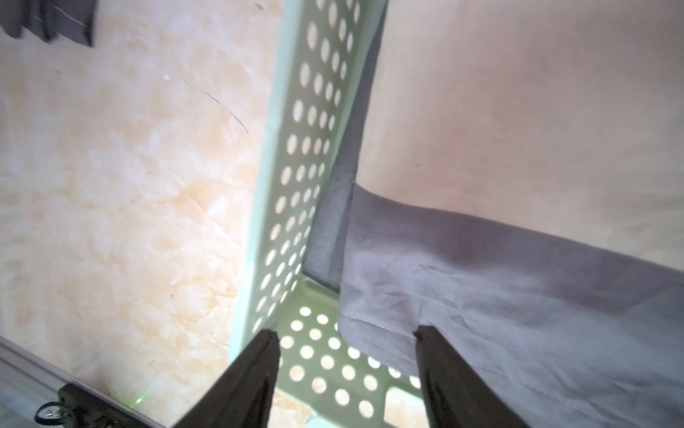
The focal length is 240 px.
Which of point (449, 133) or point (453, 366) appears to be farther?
point (449, 133)

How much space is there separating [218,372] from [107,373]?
17.9cm

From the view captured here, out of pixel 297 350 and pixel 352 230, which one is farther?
pixel 297 350

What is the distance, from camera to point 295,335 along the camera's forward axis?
0.546 ft

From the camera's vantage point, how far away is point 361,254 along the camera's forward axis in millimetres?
131

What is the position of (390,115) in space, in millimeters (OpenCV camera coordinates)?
(23, -42, 112)

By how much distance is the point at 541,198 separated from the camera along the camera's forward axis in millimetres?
105

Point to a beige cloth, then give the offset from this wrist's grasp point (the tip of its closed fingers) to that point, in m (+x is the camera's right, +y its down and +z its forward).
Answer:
[519,111], offset (0.074, -0.090, 0.005)

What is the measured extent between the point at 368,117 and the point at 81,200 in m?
0.33

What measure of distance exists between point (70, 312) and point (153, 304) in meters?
0.14

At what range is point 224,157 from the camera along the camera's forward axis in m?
0.20

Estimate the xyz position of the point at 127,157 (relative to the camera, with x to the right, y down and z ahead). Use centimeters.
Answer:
(-20.6, -4.9, 23.0)

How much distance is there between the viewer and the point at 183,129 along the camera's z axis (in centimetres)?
20.9

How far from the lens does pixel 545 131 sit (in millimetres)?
100

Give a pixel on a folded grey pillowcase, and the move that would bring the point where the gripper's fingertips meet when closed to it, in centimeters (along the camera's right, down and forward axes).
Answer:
[519,296], offset (8.4, -1.3, 1.8)

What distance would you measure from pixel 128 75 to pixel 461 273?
0.985 ft

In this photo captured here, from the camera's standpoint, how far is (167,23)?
0.19 metres

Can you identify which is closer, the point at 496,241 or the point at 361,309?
the point at 496,241

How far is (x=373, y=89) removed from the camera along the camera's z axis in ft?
0.38
